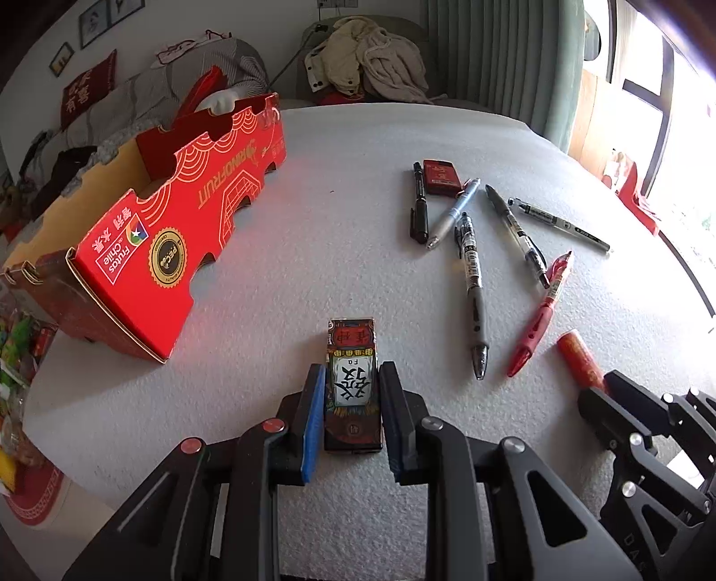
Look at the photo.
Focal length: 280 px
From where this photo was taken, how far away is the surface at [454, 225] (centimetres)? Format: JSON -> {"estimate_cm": 19.9}
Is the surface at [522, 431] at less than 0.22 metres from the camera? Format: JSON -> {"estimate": true}
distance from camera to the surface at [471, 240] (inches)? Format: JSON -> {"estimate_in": 6.9}
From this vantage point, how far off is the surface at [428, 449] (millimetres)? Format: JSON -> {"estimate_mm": 72}
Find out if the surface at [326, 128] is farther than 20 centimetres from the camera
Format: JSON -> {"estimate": true}
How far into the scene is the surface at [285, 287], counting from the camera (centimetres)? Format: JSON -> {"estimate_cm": 16.6}
